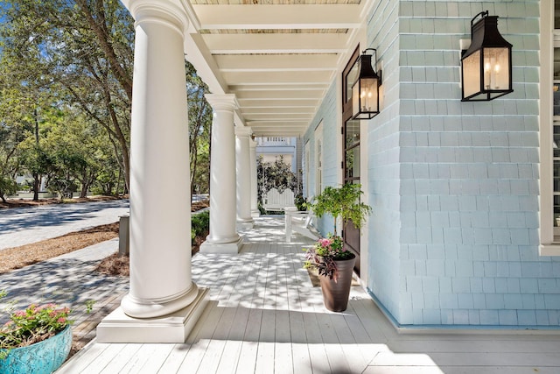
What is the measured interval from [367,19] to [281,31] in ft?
3.63

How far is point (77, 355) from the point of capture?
74.3 inches

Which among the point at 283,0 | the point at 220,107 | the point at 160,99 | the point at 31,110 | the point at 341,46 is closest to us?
the point at 160,99

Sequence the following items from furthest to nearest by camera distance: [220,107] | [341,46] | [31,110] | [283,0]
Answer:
[31,110], [220,107], [341,46], [283,0]

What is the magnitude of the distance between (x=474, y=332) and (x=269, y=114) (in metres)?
6.15

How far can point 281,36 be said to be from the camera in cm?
351

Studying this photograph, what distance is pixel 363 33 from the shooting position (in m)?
3.00

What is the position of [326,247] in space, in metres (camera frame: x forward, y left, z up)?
(2.58, -0.45, -0.58)

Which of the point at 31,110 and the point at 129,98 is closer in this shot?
the point at 129,98

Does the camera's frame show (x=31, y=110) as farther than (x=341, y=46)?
Yes

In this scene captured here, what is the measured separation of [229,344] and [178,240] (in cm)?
90

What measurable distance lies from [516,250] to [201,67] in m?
3.95

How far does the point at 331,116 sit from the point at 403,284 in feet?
11.5

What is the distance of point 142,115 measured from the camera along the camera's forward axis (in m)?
2.08

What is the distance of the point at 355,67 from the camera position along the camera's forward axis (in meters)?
3.41

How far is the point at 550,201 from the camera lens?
217cm

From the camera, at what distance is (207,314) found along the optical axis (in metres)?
2.49

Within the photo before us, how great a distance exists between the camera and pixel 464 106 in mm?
2184

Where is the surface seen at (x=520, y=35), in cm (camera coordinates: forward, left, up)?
(218, -196, 124)

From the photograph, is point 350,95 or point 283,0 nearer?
point 283,0

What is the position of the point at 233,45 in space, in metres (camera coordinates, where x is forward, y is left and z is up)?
(3.52, 0.62, 1.86)

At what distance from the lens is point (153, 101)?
82.7 inches

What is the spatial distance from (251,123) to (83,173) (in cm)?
2118
